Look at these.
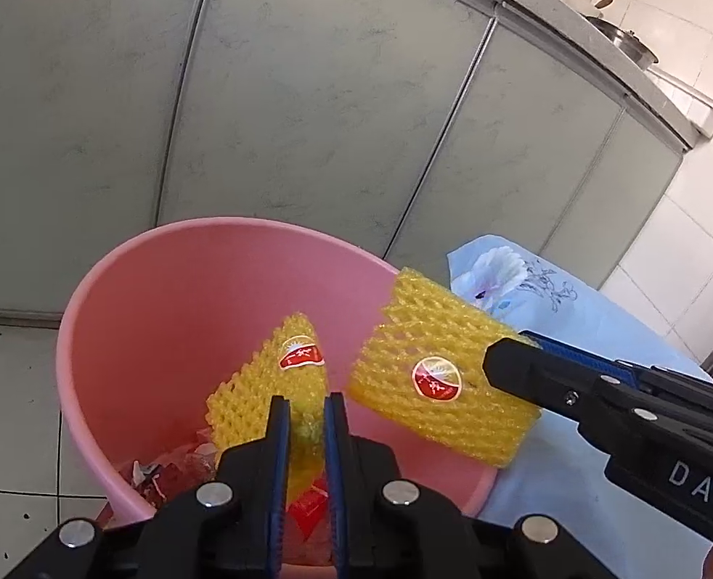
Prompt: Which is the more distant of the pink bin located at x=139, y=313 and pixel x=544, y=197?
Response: pixel x=544, y=197

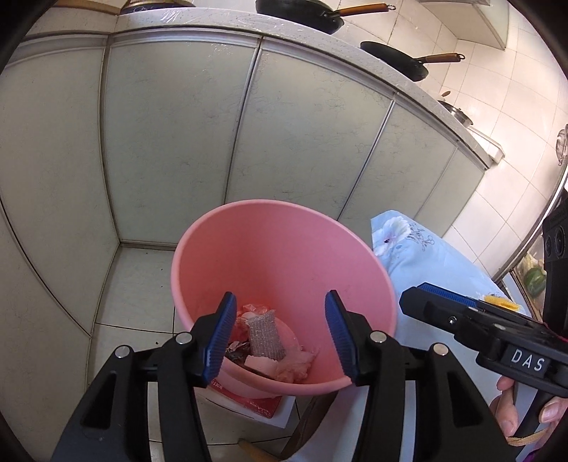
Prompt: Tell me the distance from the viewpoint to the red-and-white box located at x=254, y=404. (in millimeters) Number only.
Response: 278

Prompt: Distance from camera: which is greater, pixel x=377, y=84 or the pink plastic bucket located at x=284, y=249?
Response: pixel x=377, y=84

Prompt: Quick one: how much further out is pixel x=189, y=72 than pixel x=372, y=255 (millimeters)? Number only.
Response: 101

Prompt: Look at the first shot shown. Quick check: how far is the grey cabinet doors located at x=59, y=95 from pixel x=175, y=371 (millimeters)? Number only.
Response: 391

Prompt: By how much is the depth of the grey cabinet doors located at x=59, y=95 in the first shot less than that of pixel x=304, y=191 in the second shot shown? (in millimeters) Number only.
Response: 234

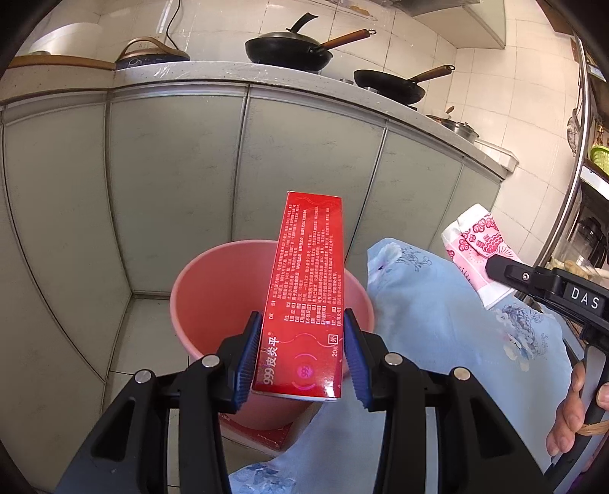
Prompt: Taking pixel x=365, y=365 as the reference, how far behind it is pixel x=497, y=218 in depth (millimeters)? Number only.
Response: 773

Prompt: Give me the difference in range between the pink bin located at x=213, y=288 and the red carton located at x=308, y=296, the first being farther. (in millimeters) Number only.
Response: 180

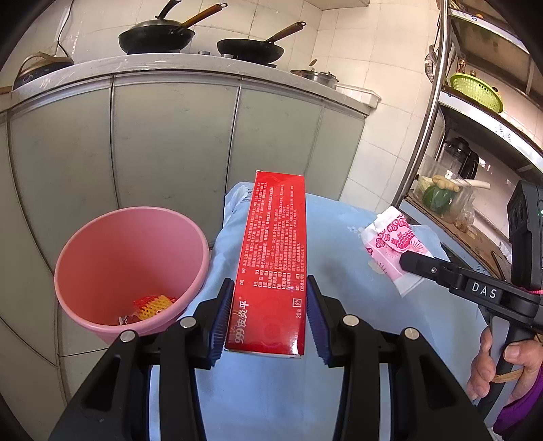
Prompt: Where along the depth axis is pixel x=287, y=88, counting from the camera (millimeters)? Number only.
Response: 630

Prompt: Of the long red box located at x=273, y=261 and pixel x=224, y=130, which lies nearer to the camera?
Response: long red box located at x=273, y=261

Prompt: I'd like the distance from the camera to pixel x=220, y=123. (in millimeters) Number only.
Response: 591

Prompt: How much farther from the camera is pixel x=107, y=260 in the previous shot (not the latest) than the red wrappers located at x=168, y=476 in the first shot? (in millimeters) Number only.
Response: 195

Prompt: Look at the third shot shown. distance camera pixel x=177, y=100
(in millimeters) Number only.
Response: 405

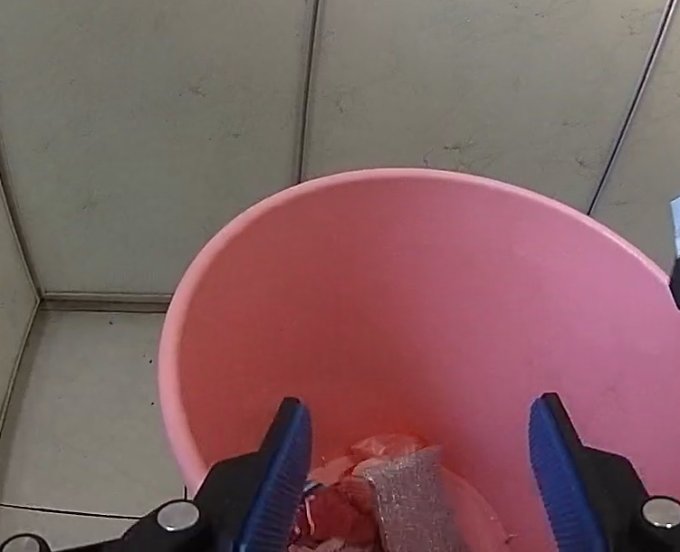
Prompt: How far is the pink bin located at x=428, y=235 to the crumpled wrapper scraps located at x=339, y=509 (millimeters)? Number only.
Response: 173

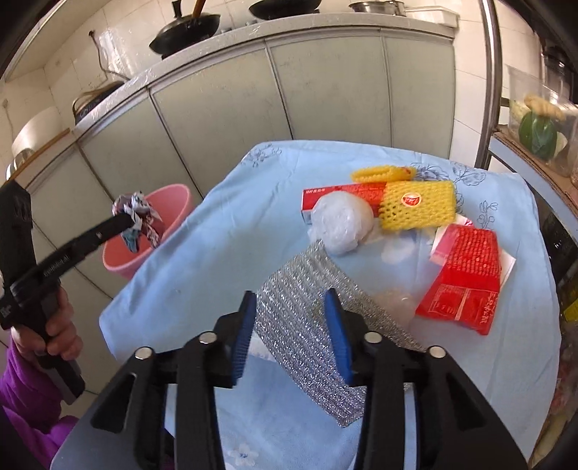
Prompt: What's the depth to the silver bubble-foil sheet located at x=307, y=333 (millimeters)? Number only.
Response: 134

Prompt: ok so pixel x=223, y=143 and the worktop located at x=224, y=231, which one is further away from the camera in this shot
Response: pixel x=223, y=143

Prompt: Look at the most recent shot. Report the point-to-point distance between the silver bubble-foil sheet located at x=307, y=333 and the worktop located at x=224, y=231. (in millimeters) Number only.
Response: 194

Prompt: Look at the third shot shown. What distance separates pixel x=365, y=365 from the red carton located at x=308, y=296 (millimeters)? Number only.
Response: 50

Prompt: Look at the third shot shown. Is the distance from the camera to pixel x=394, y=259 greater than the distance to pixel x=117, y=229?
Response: no

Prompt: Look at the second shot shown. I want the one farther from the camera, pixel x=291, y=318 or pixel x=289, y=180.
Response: pixel x=289, y=180

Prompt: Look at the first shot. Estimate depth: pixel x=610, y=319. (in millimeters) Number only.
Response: 389

